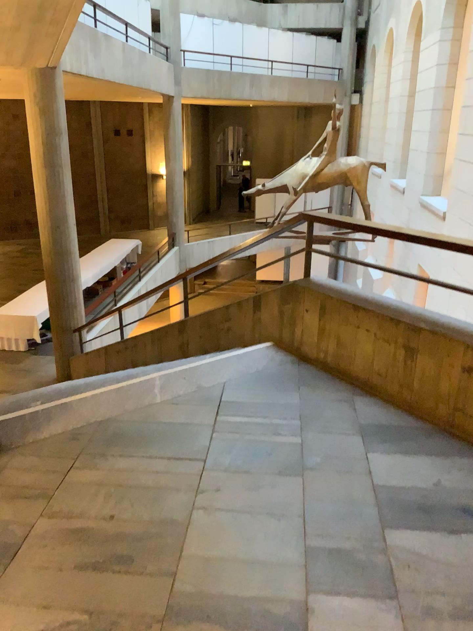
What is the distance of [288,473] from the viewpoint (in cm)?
235

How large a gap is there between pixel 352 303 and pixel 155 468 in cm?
155

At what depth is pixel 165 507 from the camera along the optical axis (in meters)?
2.14

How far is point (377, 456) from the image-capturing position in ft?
8.11

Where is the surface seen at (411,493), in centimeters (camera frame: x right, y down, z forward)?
(74, 78, 222)

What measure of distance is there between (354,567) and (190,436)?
1051mm

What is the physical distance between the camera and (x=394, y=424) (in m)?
2.76

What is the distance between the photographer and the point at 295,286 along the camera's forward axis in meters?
3.61

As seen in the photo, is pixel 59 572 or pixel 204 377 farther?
pixel 204 377

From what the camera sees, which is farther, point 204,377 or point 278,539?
point 204,377

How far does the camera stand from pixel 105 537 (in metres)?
1.99

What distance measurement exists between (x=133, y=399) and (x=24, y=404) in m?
0.57

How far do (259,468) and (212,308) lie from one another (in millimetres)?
2431

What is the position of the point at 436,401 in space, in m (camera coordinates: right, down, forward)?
(1.05, 0.49, 2.76)

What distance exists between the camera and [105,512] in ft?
6.95

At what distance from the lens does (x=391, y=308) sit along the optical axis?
2988 millimetres

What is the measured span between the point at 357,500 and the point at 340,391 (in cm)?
97

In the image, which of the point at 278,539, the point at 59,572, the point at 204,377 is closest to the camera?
the point at 59,572

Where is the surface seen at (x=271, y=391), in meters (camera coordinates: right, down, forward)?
(0.21, 0.49, 3.09)

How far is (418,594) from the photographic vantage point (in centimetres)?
175

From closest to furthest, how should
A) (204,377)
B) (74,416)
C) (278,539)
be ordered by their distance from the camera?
(278,539) < (74,416) < (204,377)

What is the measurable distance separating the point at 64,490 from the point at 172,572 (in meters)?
0.67
